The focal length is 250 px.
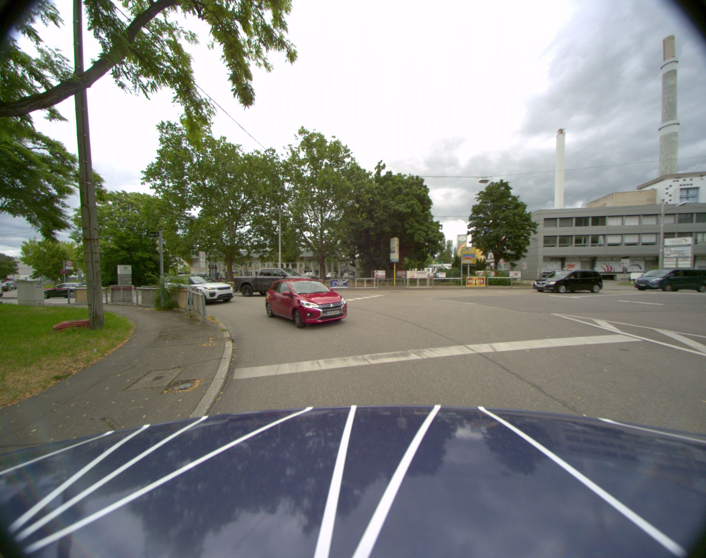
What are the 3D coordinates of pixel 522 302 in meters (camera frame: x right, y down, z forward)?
(8.71, 1.07, 12.86)

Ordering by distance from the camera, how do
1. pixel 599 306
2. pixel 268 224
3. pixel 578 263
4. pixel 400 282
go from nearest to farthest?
pixel 599 306
pixel 400 282
pixel 268 224
pixel 578 263

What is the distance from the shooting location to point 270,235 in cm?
3090

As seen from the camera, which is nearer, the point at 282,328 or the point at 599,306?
the point at 282,328

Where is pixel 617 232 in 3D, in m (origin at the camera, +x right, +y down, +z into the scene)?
(44.64, -8.43, 42.01)

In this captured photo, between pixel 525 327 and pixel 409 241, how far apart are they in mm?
26634

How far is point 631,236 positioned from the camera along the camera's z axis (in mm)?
42014

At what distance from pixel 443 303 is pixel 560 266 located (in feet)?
157

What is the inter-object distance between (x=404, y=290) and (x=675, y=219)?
52796mm

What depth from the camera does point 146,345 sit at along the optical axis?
612cm

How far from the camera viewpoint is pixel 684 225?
40.6m

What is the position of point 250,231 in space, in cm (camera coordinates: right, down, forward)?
(-1277, -616, 3056)

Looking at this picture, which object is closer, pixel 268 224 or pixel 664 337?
pixel 664 337

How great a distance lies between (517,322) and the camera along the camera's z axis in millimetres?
7898

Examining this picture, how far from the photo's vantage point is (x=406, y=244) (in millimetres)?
28523

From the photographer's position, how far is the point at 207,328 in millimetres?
8042

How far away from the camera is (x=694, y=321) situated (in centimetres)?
796

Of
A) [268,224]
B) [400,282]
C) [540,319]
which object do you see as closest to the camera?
[540,319]

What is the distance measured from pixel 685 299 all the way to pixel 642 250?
133ft

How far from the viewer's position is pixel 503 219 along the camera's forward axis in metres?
29.0

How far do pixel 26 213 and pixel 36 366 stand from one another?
957 centimetres

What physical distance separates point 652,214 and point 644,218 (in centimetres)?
111
